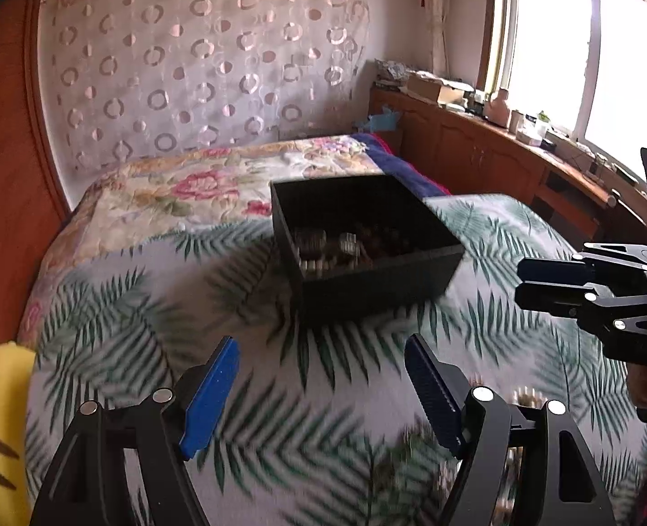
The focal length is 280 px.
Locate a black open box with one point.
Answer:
(364, 249)

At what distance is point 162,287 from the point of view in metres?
0.220

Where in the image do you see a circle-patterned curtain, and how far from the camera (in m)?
(197, 58), 1.316 m

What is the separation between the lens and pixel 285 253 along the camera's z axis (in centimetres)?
21.5

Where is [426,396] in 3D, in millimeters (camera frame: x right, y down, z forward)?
(35, 45, 82)

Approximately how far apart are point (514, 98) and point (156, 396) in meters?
1.943

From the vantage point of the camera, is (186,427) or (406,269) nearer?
(186,427)

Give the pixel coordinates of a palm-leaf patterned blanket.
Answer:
(278, 412)

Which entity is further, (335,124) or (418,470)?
(335,124)

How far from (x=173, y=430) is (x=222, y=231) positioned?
24.7cm

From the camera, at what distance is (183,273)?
23.4 centimetres

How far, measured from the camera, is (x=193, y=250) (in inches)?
10.16

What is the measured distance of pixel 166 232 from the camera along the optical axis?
28.14 inches

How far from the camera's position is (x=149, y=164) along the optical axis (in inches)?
41.88

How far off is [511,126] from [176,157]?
181.0 centimetres

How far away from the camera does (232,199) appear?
2.862ft

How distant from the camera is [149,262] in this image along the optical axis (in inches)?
9.54

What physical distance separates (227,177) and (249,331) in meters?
0.961

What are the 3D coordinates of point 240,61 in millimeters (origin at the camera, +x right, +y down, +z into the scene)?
(-553, -1354, 1453)

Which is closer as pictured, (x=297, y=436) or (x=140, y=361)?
(x=297, y=436)
